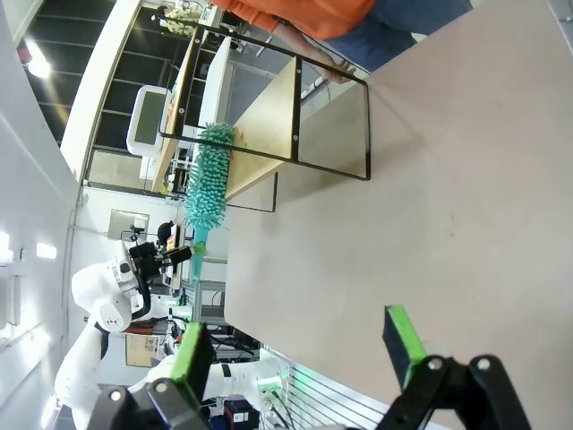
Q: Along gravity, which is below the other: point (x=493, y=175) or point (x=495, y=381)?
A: point (x=493, y=175)
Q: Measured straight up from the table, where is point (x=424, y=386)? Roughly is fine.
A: 286 millimetres
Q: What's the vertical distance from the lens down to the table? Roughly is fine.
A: 373 millimetres
